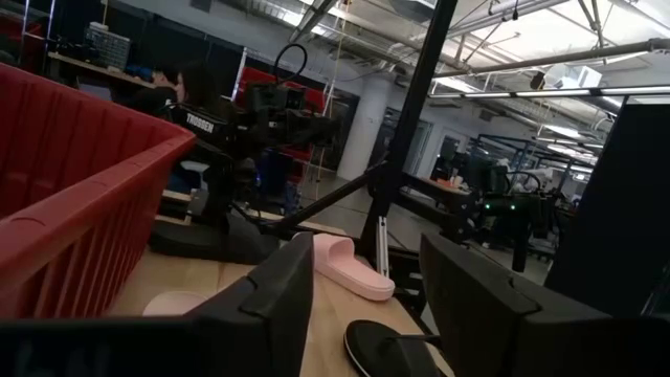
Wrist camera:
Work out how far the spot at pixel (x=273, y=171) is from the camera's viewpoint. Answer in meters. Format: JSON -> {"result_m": 3.98}
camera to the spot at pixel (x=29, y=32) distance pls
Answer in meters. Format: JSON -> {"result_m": 4.50}
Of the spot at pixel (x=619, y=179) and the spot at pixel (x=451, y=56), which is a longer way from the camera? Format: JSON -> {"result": "spot at pixel (x=451, y=56)"}
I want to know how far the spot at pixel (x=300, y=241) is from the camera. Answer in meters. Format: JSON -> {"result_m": 0.10}
